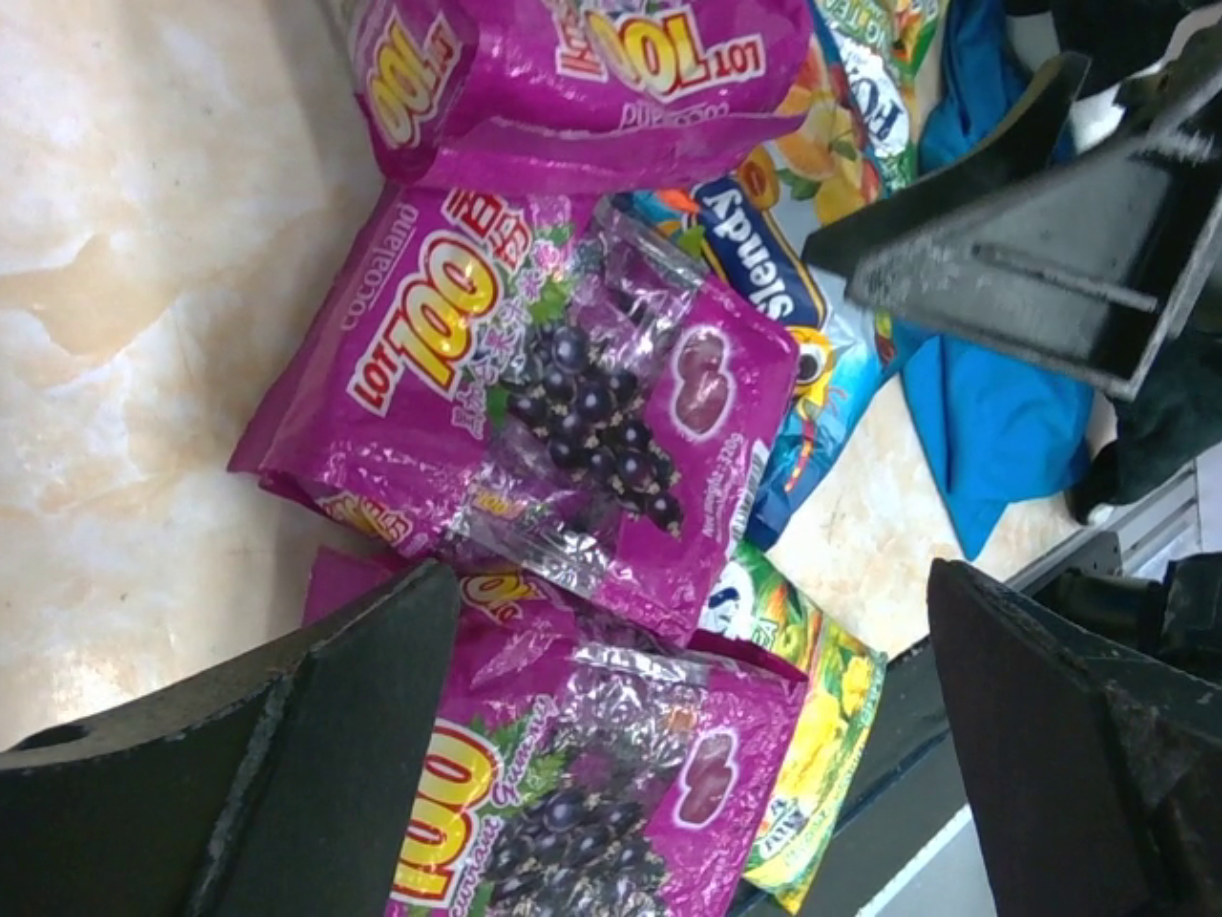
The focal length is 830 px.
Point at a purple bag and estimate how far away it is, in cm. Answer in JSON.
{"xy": [531, 96], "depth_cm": 19.8}
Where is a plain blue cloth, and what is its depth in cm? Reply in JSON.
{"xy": [999, 411], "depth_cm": 51.6}
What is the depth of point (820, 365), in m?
0.362
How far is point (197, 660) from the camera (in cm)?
24.1
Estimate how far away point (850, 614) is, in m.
0.449
